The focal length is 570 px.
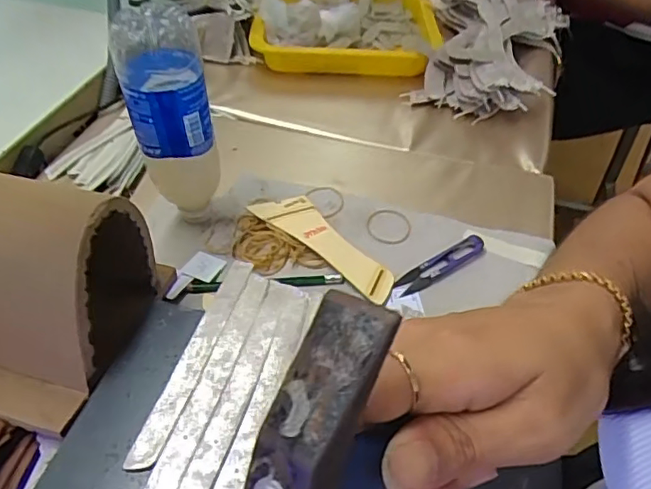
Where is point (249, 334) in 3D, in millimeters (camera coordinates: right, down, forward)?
(-54, 65, 409)

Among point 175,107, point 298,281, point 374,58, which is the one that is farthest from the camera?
point 374,58

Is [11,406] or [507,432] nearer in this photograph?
[507,432]

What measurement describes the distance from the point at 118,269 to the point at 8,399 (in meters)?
0.12

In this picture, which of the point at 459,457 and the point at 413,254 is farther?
the point at 413,254

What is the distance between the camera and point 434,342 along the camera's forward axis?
0.18 m

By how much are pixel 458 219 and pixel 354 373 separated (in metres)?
0.45

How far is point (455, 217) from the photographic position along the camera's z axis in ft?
1.85

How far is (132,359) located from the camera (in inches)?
15.61

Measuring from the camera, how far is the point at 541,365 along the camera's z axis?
0.18 meters

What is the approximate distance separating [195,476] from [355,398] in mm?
244

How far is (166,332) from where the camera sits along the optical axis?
1.346ft

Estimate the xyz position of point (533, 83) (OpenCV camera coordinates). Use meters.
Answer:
(0.252, -0.195, 0.688)

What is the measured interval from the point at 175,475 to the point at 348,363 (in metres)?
0.25

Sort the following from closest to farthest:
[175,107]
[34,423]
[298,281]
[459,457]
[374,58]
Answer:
[459,457] < [34,423] < [175,107] < [298,281] < [374,58]

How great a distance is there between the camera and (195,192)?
512 millimetres

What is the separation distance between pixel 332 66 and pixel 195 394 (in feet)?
1.64

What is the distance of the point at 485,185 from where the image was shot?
0.61 meters

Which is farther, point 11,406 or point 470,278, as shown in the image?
point 470,278

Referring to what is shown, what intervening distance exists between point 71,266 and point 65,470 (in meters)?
0.12

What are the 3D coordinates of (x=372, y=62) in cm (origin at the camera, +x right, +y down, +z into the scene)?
(6.0, -23.5, 73.2)

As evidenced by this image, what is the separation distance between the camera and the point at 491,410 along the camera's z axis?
0.595 ft

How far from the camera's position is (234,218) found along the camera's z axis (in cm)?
55.7
